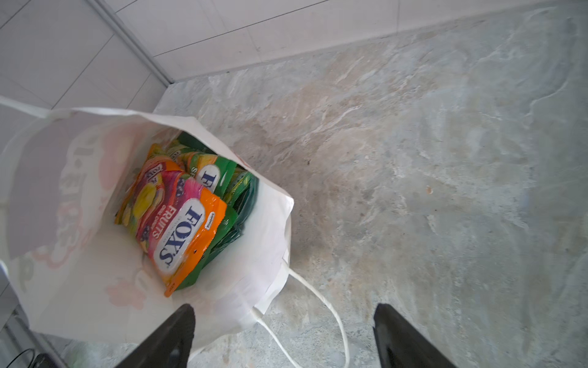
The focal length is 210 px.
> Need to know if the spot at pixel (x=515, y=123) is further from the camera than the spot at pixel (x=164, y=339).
yes
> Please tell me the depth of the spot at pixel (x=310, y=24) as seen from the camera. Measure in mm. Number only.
454
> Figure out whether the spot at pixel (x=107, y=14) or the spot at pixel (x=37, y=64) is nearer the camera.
spot at pixel (x=37, y=64)
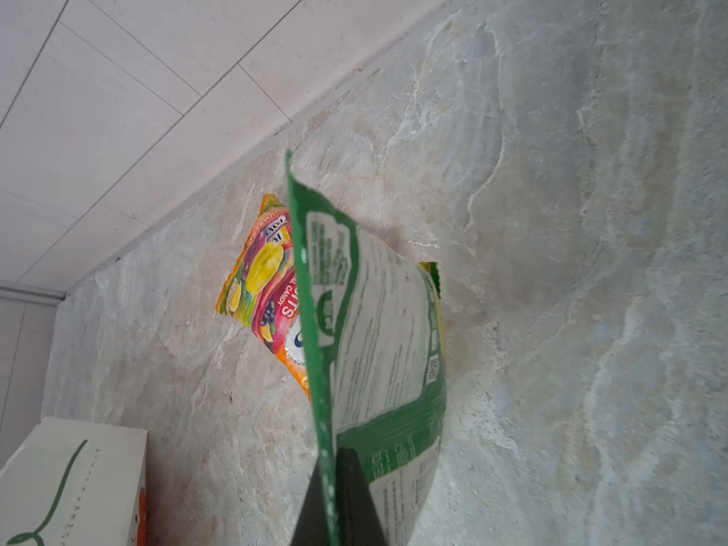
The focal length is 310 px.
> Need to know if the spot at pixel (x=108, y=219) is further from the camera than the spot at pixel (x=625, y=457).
yes
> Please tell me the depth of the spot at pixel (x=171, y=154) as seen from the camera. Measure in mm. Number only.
402
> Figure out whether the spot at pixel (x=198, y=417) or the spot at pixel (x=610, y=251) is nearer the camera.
spot at pixel (x=610, y=251)
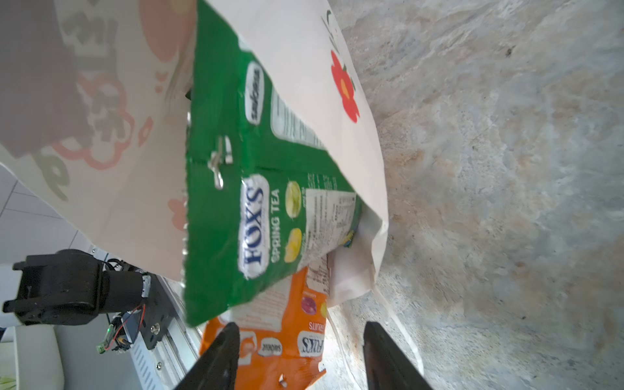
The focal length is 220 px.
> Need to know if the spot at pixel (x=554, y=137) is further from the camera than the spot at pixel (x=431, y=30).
no
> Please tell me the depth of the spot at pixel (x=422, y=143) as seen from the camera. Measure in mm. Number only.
222
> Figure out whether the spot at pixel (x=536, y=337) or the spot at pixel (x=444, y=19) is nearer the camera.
spot at pixel (x=536, y=337)
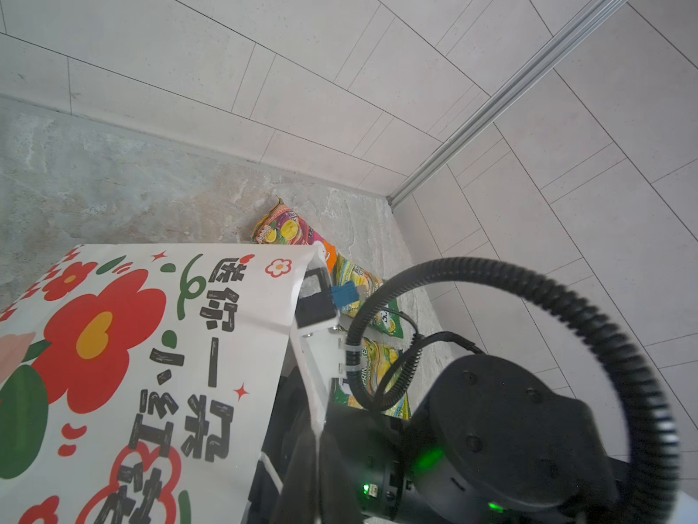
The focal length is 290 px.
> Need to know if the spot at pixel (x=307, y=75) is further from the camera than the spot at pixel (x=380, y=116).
no
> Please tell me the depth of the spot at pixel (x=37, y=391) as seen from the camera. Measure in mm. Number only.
130
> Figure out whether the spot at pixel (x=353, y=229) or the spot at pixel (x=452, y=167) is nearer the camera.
spot at pixel (x=353, y=229)
